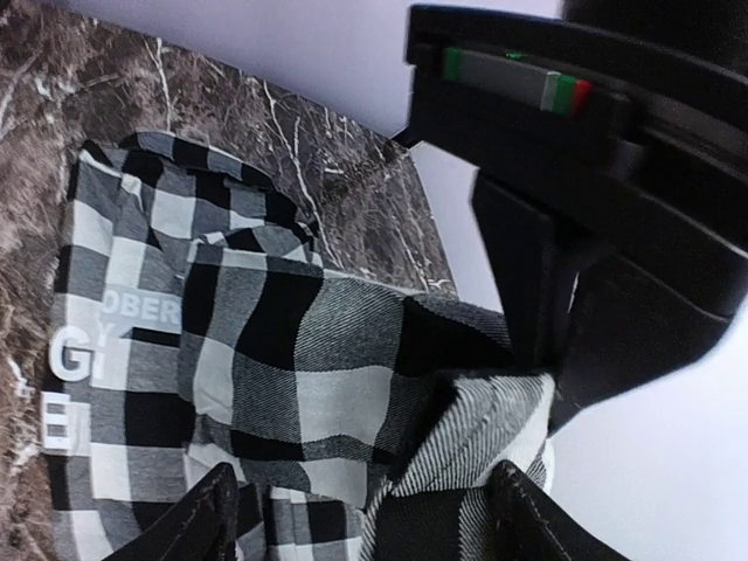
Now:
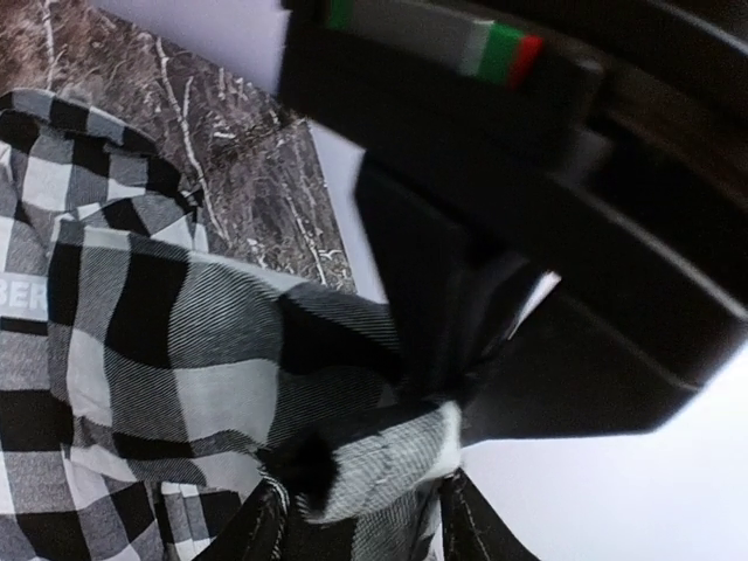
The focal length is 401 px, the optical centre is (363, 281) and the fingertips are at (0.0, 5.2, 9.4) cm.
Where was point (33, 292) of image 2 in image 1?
[164, 308]
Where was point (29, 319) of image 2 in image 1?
[160, 331]
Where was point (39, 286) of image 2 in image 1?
[169, 303]
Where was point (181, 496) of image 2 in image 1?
[289, 501]
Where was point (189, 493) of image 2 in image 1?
[297, 500]
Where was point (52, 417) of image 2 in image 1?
[176, 417]
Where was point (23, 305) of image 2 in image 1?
[154, 318]
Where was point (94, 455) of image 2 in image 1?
[209, 452]
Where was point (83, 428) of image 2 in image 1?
[203, 425]
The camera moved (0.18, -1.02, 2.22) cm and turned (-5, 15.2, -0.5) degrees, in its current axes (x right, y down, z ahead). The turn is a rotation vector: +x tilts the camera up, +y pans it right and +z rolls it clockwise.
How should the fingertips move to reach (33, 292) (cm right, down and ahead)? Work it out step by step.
In image 1: (164, 308)
Lens distortion: too large to triangulate
Depth ≈ 18.9 cm
Right of the camera ≈ -20.4 cm
Down from the camera ≈ 0.7 cm
From the fingertips = (right, down, depth) - fingertips = (-20.4, 0.7, 18.9) - (0.0, 5.2, 9.4) = (-20.4, -4.5, 9.5) cm
If I closed now, would that point be between the fingertips? no
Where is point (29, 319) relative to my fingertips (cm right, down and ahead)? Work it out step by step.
In image 1: (160, 331)
Lens distortion: too large to triangulate
Depth ≈ 18.4 cm
Right of the camera ≈ -20.3 cm
Down from the camera ≈ 2.3 cm
From the fingertips = (right, down, depth) - fingertips = (-20.3, 2.3, 18.4) - (0.0, 5.2, 9.4) = (-20.3, -2.9, 9.0) cm
If I closed now, would that point be between the fingertips? no
